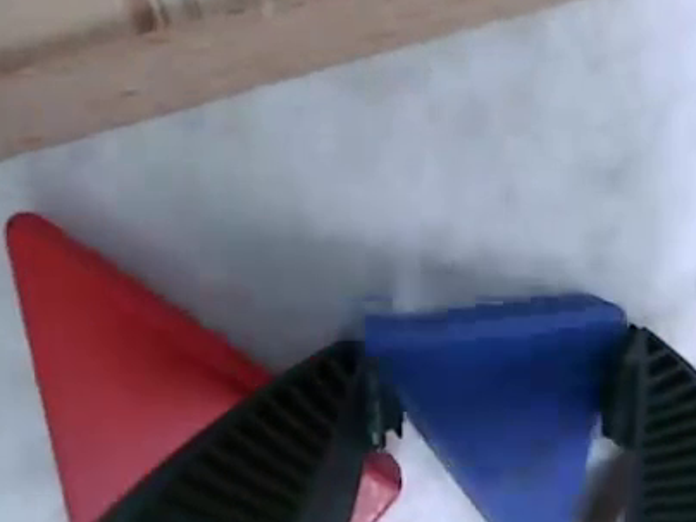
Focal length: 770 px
**How far off is the spot at (119, 333) from whoever took this picture? I need it in centimetres. Leave out the unit.**
11.2

**For this image, is the spot at (543, 57) less than 18 cm away from the camera? Answer yes or no.**
Yes

**the depth at the spot at (243, 209)? I need it in centimetres. Leave out the unit.**
11.2

